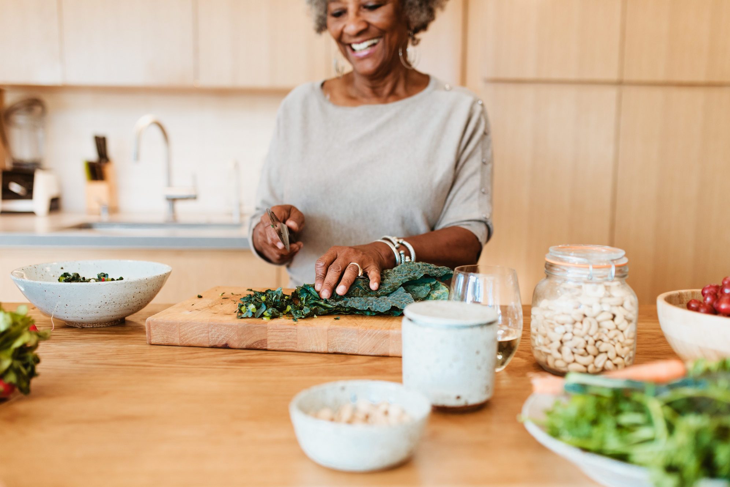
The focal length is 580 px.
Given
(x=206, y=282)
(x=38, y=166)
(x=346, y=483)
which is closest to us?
(x=346, y=483)

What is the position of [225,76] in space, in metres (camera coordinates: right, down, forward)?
(-0.62, -0.74, 2.61)

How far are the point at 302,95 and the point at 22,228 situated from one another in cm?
139

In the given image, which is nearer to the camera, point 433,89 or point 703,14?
point 433,89

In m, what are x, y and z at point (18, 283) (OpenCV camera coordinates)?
(-0.62, 0.07, 1.05)

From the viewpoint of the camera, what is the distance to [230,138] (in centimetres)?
296

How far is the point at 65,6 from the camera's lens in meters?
2.54

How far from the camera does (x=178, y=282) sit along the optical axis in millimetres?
2299

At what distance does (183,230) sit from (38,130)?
1.08 m

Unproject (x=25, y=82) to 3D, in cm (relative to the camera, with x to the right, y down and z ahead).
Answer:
(-151, -71, 260)

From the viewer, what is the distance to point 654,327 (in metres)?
1.18

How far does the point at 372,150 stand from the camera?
1.62 meters

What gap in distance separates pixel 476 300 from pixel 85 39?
241 cm

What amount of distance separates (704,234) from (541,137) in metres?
0.88

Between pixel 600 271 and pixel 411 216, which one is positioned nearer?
pixel 600 271

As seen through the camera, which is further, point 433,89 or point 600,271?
point 433,89

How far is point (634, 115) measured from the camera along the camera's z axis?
255 centimetres

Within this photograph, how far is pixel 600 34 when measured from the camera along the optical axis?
97.7 inches

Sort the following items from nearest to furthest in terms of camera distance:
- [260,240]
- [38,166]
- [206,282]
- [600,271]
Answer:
[600,271] < [260,240] < [206,282] < [38,166]

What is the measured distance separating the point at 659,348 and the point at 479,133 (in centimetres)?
78

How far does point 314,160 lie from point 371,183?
0.18 m

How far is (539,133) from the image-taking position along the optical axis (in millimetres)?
2545

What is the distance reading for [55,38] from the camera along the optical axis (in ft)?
8.38
